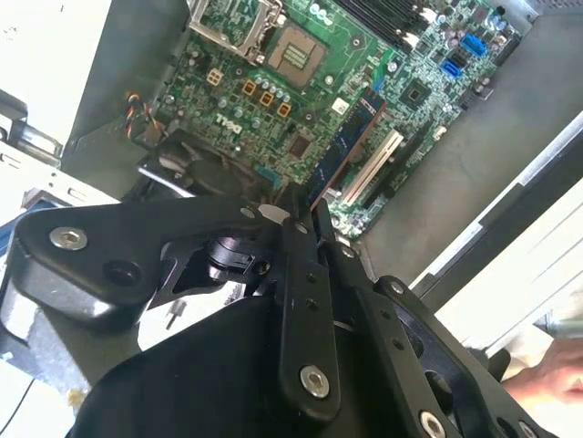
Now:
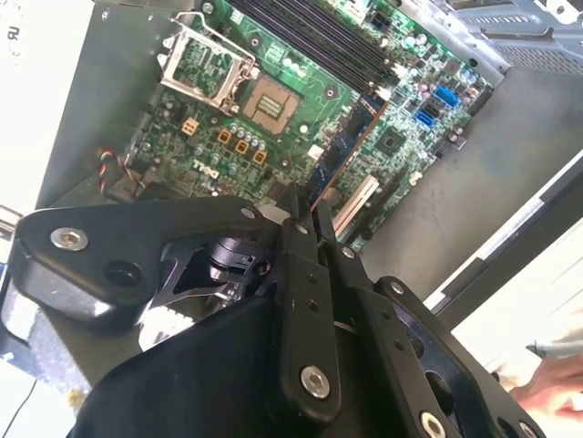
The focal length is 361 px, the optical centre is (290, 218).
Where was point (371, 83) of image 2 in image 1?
[398, 31]
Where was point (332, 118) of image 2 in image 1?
[357, 69]
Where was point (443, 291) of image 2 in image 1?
[481, 222]
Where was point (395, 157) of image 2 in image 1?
[420, 111]
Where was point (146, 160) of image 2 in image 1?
[168, 113]
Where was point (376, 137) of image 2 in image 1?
[401, 89]
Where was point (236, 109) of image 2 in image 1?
[261, 60]
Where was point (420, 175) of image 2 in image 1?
[444, 130]
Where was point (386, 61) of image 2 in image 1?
[414, 7]
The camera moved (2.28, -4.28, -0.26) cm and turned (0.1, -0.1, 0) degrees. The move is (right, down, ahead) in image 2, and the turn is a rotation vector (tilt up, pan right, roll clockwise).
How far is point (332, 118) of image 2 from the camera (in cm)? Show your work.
Same point in image 1: (357, 69)
Lens distortion: small
Corrected for the turn = (357, 69) rotated by (-0.1, 0.1, 0) degrees = (358, 70)
Shift in y = 70 - 118 = -48 px
Pixels from centre = 70 - 218 = -148 px
Depth = (focal length · move down - pixels from centre · move ahead) / shift = (361 · (-4.28) - (-148) · (-0.26)) / (-48) = (-1545.08 - 38.48) / (-48) = -1583.56 / (-48) = 33.0 cm
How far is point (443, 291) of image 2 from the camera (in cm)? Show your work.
Same point in image 1: (481, 222)
Lens distortion: small
Corrected for the turn = (481, 222) rotated by (-0.1, 0.1, 0) degrees = (482, 223)
Shift in y = 223 - 291 = -68 px
Pixels from centre = 223 - 218 = 5 px
Depth = (focal length · move down - pixels from centre · move ahead) / shift = (361 · (-4.28) - 5 · (-0.26)) / (-68) = (-1545.08 - (-1.3)) / (-68) = -1543.78 / (-68) = 22.7 cm
